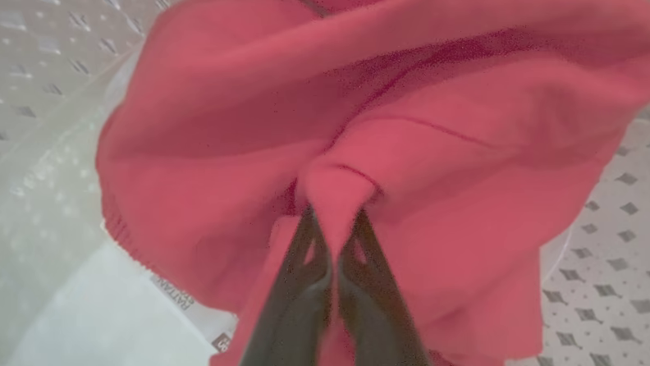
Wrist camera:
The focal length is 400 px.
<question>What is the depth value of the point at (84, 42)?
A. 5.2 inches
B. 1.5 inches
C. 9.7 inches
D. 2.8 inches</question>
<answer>A</answer>
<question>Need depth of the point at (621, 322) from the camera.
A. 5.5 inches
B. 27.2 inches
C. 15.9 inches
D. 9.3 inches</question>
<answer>A</answer>
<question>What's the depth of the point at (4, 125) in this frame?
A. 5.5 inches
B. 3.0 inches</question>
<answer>A</answer>
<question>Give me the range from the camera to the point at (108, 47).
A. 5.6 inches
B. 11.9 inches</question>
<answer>A</answer>
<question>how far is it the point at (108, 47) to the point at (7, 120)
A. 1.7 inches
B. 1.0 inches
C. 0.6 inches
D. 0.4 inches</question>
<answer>A</answer>
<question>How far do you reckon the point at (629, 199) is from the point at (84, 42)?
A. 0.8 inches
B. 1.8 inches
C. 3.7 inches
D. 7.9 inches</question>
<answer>D</answer>
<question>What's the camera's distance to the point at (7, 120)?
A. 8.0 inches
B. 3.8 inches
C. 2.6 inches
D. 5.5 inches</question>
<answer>D</answer>
